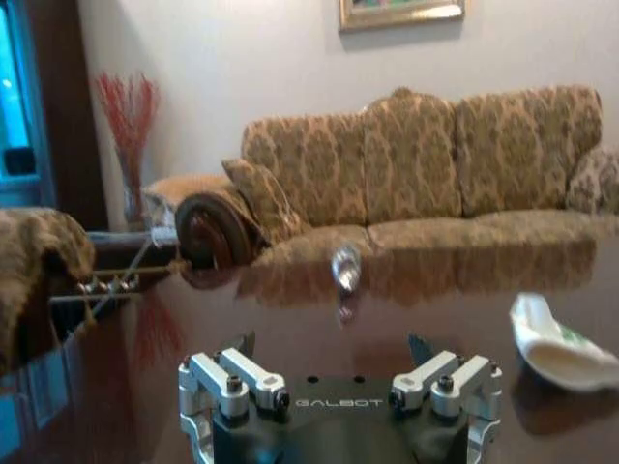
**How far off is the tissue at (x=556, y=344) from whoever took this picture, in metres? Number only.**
0.31

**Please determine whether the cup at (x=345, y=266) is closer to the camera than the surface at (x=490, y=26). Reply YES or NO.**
YES

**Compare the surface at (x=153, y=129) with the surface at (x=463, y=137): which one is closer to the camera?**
surface at (x=463, y=137)

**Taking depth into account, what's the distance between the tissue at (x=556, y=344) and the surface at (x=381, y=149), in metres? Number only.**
1.57

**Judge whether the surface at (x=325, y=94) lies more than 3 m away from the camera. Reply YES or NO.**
NO

